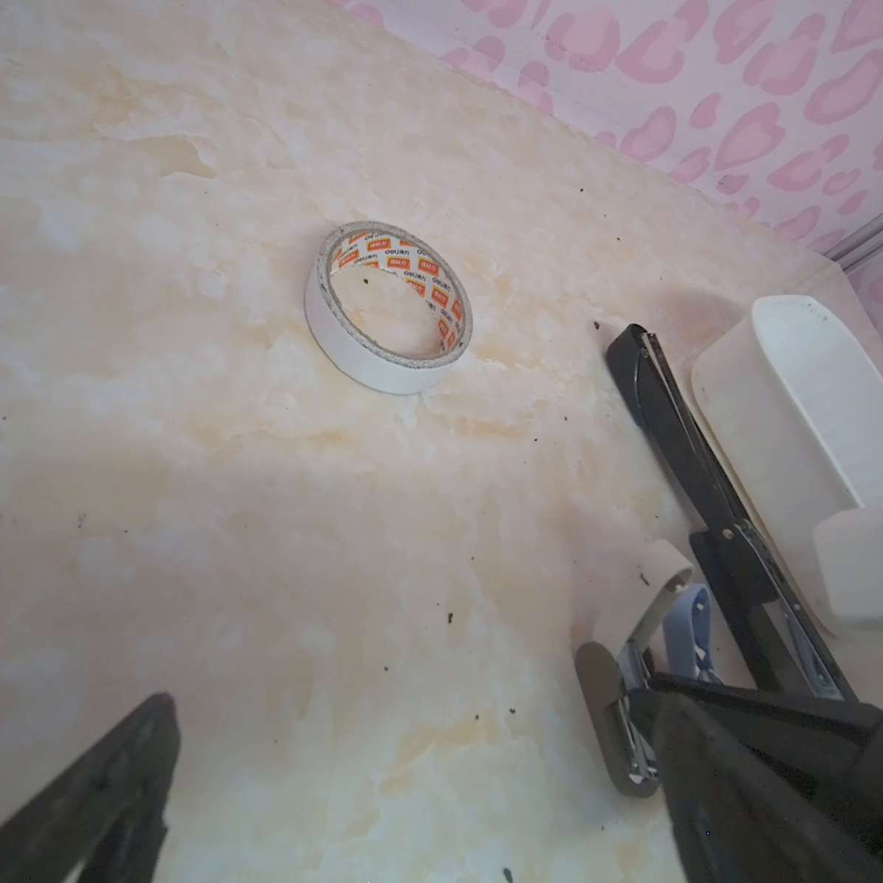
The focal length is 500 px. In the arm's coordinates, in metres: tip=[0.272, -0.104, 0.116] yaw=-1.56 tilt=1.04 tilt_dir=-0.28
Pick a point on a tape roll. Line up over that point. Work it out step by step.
Tape roll: pixel (364, 243)
Spot straight below the gripper: (276, 734)
Error right in the image ≈ 0.017 m
Error up in the image ≈ 0.226 m
Image right, in the arm's axes = (cos(yaw), sin(yaw)) = (cos(-1.56), sin(-1.56)) = (0.011, -1.000)
Image up, in the arm's axes = (-sin(yaw), cos(yaw)) = (1.000, 0.011)
Move = error right * image right + error up * image up = 0.017 * (0.011, -1.000) + 0.226 * (1.000, 0.011) = (0.226, -0.015) m
New position = tip + move = (0.272, -0.104) + (0.226, -0.015) = (0.498, -0.119) m
Length of the move = sqrt(0.226^2 + (-0.015)^2) = 0.226 m
Lined up already (within 0.02 m)? 0.226 >= 0.02, so no
